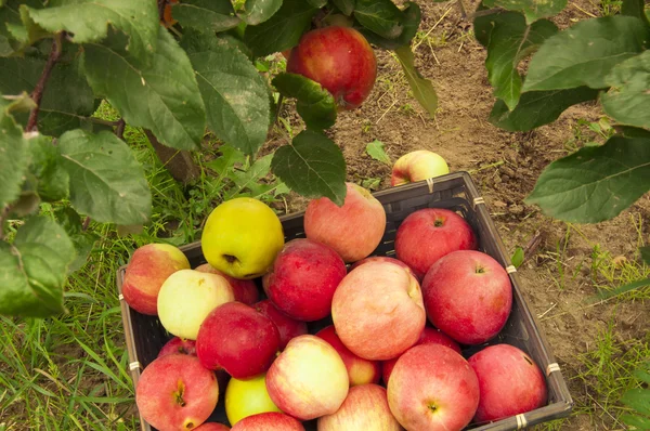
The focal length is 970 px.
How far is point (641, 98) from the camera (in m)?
0.571
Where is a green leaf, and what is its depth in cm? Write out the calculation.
Position in the image: (231, 93)
Endpoints: (198, 35), (257, 149)
Size in the image = √((257 − 198)² + (149 − 35)²) = 128 px
Real size ≈ 8.7 cm
Distance from the camera = focal length × real size / size in the image = 970 × 8.7 / 128 = 65.9 cm
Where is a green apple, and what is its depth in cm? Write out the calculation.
Position in the image: (242, 237)
Endpoints: (210, 264), (274, 212)
Size in the image = √((274 − 210)² + (264 − 212)²) = 82 px
Real size ≈ 7.4 cm
Distance from the camera = focal length × real size / size in the image = 970 × 7.4 / 82 = 87.5 cm
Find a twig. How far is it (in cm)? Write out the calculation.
Position in the image: (42, 83)
Endpoints: (28, 131), (60, 34)
Size in the image = √((60 − 28)² + (131 − 34)²) = 102 px
Real size ≈ 6.1 cm
Distance from the camera = focal length × real size / size in the image = 970 × 6.1 / 102 = 58.0 cm
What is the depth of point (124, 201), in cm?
57.0
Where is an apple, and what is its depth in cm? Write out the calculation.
Position in the image: (378, 311)
Endpoints: (374, 360), (382, 262)
Size in the image = √((382 − 374)² + (360 − 262)²) = 98 px
Real size ≈ 8.1 cm
Distance from the camera = focal length × real size / size in the image = 970 × 8.1 / 98 = 80.2 cm
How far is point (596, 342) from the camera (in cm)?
104.6
